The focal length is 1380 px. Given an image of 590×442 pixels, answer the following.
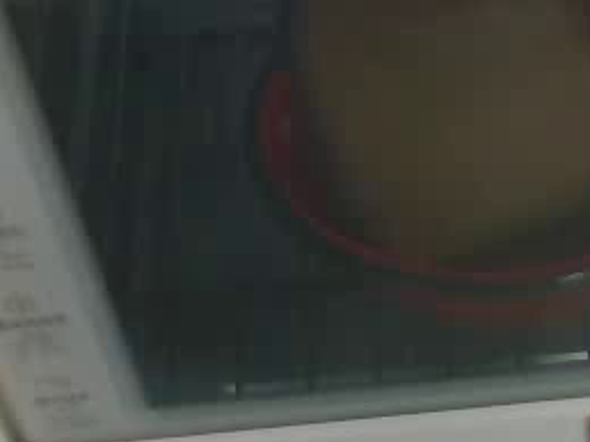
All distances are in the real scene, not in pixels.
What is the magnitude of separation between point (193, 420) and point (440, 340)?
0.07 m

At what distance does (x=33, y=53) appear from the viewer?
29.9 centimetres

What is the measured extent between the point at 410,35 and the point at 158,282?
0.332 feet

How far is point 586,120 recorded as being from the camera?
314mm

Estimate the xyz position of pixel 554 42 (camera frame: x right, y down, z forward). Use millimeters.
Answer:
(55, -38, 295)

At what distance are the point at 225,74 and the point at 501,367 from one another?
12.7 cm

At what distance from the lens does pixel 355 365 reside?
38.0cm

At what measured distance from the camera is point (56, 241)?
0.34 metres

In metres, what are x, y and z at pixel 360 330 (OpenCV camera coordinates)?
(0.017, 0.029, 0.370)

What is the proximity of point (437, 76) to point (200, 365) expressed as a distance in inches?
4.64

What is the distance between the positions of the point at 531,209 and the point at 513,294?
0.03 metres

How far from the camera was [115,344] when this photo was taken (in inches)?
14.61

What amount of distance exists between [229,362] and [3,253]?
69mm

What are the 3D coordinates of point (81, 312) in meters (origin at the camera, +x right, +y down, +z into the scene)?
(-0.054, 0.024, 0.361)

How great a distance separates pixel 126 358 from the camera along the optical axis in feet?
1.23

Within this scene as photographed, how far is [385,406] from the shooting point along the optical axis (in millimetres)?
389

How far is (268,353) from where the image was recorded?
376 millimetres

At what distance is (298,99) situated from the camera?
310 millimetres
